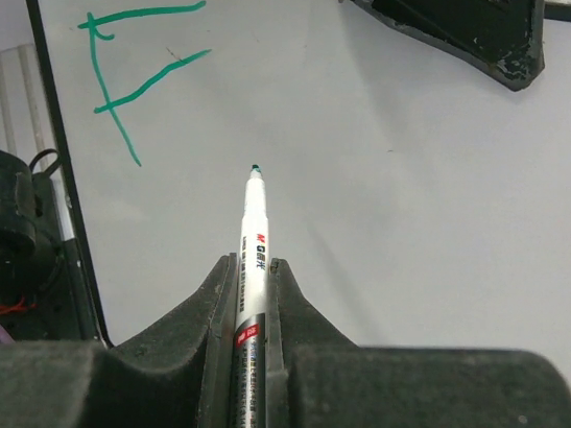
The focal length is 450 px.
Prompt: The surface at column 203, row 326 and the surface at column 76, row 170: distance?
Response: 20.2 cm

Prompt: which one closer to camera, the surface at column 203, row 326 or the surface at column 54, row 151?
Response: The surface at column 203, row 326

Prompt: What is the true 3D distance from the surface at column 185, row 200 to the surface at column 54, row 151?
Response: 25.9 cm

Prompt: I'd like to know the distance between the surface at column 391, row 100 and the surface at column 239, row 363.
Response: 14.9 cm

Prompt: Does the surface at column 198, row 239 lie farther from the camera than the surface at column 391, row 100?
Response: Yep

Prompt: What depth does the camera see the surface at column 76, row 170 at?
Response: 25.6 cm

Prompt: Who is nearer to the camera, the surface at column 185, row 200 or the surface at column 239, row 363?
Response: The surface at column 239, row 363

